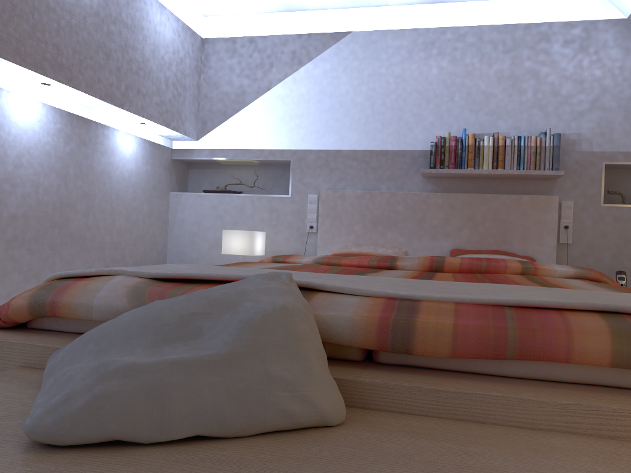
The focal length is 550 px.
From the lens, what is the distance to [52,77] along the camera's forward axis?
2.81 meters

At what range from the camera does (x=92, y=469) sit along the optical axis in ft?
2.29

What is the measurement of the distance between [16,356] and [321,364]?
0.71 m

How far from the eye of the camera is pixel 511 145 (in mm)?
3629

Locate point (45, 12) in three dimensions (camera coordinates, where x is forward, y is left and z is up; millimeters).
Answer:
(2740, 1352, 1126)

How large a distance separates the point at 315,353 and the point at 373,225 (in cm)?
304

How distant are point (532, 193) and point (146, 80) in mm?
2739

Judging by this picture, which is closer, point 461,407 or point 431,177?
point 461,407

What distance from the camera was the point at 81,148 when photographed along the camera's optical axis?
338cm

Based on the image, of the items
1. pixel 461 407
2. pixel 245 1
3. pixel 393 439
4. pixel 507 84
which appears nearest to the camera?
pixel 393 439

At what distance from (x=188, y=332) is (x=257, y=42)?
3.77 m

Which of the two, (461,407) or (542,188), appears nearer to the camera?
(461,407)

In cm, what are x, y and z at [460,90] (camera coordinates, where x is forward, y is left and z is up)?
(392, -104, 105)

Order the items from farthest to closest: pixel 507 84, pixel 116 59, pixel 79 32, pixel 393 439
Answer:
pixel 507 84
pixel 116 59
pixel 79 32
pixel 393 439

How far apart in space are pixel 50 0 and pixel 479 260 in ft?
8.39

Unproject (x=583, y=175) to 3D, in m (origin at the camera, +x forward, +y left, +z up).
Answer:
(3.71, -1.82, 0.41)

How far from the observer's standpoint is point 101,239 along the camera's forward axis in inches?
142

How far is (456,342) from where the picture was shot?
41.3 inches

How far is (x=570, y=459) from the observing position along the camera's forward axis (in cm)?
81

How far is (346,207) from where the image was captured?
4.00 m

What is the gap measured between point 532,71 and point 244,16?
222 centimetres

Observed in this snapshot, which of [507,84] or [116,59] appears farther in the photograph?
[507,84]

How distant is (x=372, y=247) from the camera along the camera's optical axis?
154 inches
